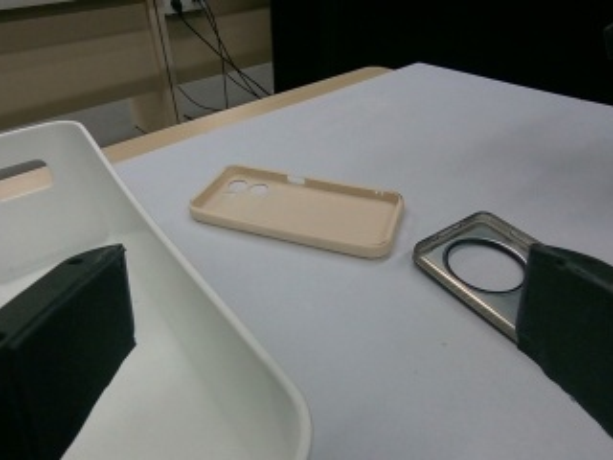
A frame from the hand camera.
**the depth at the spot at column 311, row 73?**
~159 centimeters

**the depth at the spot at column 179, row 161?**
~43 centimeters

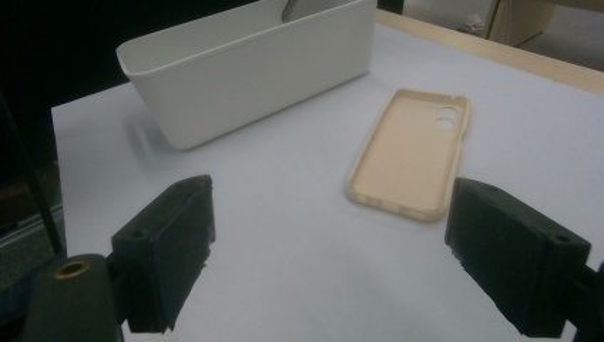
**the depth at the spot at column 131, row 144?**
~35 centimeters

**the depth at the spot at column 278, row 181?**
~28 centimeters

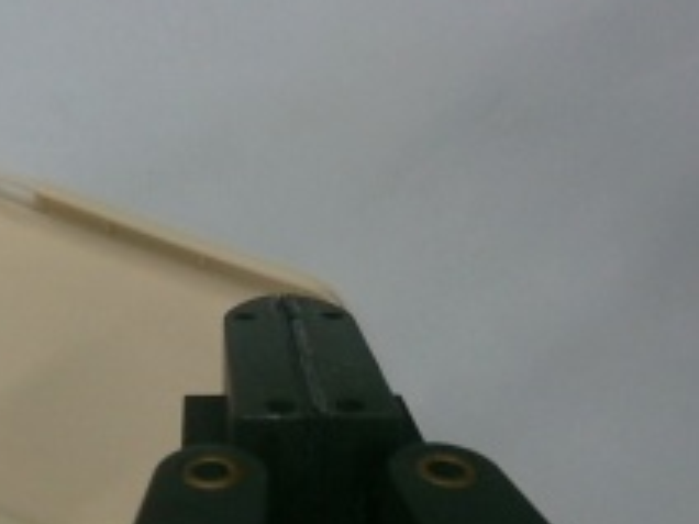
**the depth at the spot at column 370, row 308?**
~19 centimeters

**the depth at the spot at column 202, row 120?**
~22 centimeters

